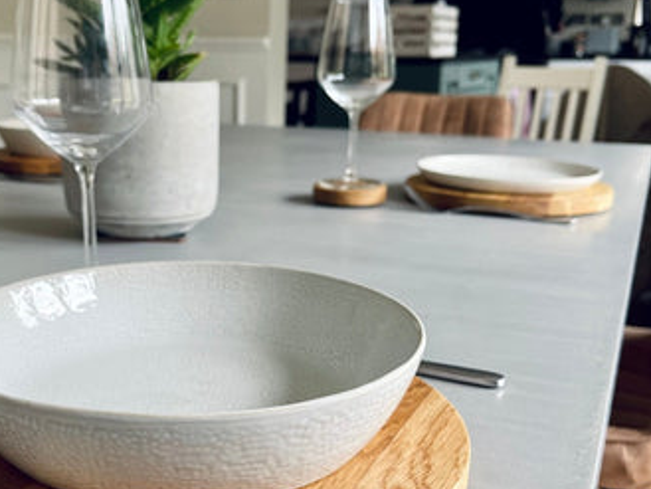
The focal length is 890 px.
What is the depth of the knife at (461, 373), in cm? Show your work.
Edges: (418, 368), (504, 383)
Physical size across the line of sight ~ 5.3 cm
Apparent size = sqrt((504 - 418)**2 + (383 - 368)**2) = 87 px
Distance = focal length * physical size / apparent size = 890 * 5.3 / 87 = 54.2 cm
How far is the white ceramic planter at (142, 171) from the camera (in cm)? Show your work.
Edges: (155, 82), (154, 240)
Physical size across the line of sight ~ 15.2 cm
Apparent size = sqrt((155 - 154)**2 + (240 - 82)**2) = 158 px
Distance = focal length * physical size / apparent size = 890 * 15.2 / 158 = 85.6 cm
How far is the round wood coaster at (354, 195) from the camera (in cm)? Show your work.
Edges: (312, 193), (387, 193)
Physical size across the line of sight ~ 9.3 cm
Apparent size = 387 - 312 = 75 px
Distance = focal length * physical size / apparent size = 890 * 9.3 / 75 = 110.4 cm
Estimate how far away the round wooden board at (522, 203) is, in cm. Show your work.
Edges: (414, 194), (613, 201)
Physical size across the line of sight ~ 23.7 cm
Apparent size = sqrt((613 - 414)**2 + (201 - 194)**2) = 199 px
Distance = focal length * physical size / apparent size = 890 * 23.7 / 199 = 106.0 cm
